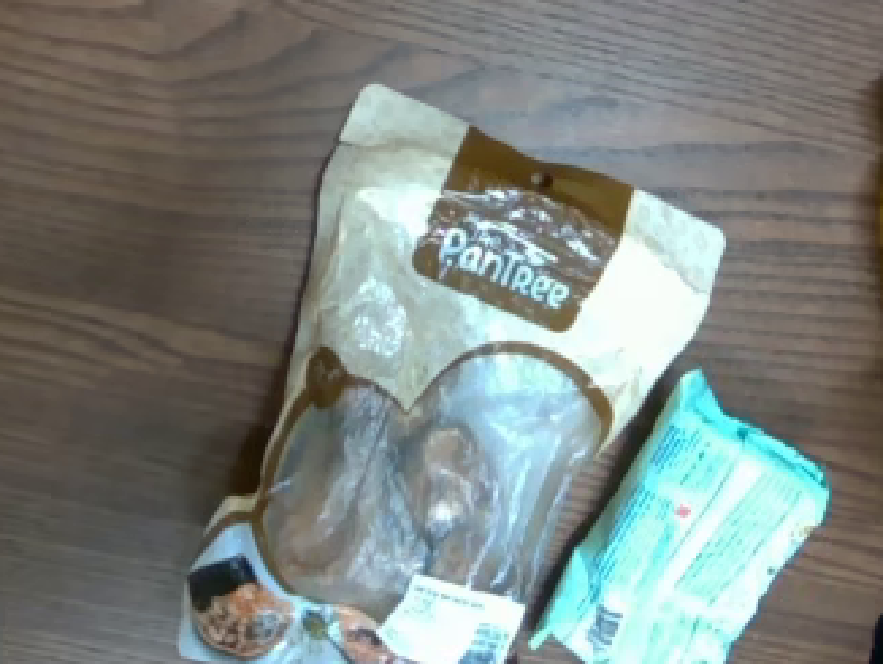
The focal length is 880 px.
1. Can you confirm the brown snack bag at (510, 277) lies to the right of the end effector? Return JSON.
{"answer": true}
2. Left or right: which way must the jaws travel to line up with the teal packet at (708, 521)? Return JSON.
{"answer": "right"}
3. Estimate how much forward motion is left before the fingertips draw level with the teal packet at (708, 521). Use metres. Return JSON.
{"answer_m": 0.198}
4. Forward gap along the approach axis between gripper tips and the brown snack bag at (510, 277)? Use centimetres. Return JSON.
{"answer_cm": 23.8}
